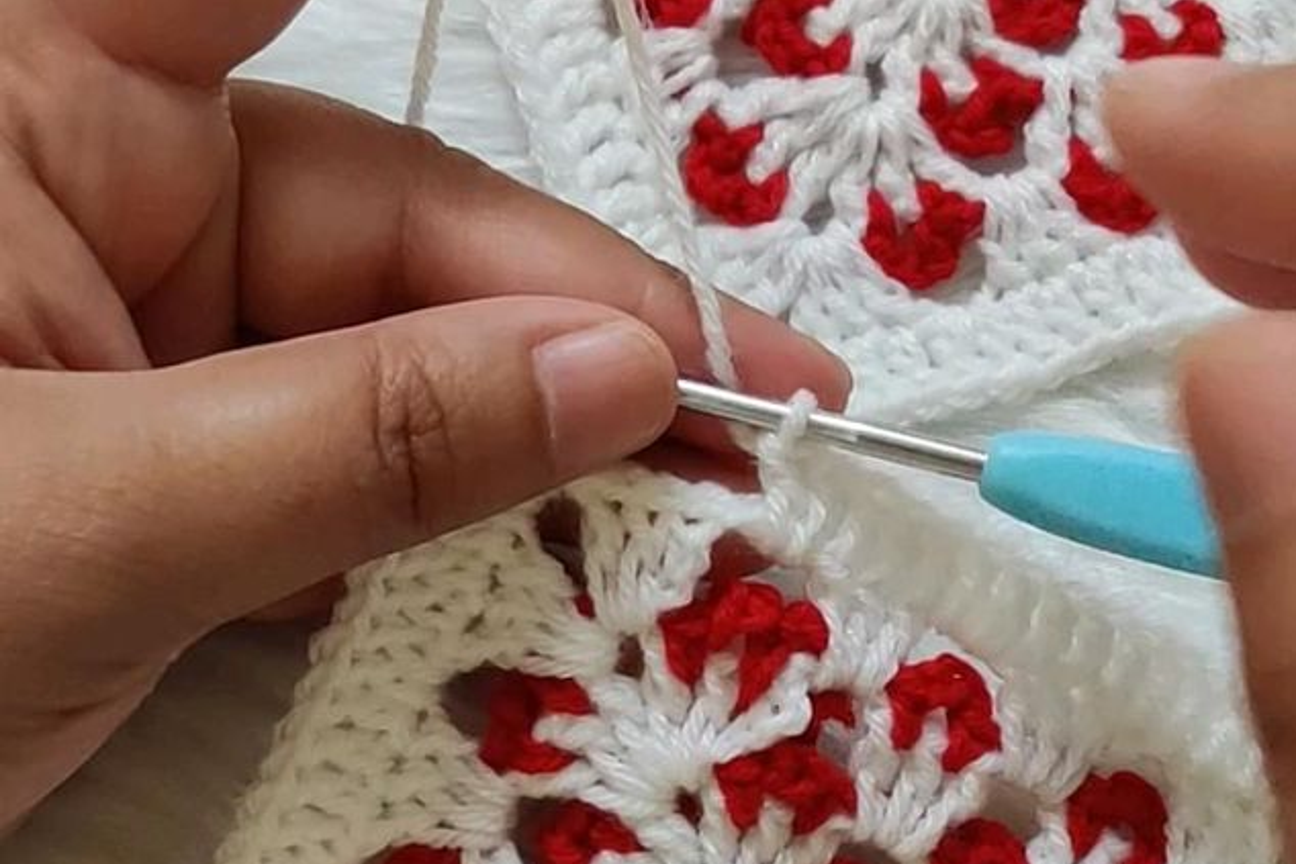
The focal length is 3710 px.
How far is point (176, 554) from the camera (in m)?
0.38
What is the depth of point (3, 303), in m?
0.40
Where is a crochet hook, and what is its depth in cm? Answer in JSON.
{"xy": [1027, 478], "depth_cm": 39.6}
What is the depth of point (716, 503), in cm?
40.9
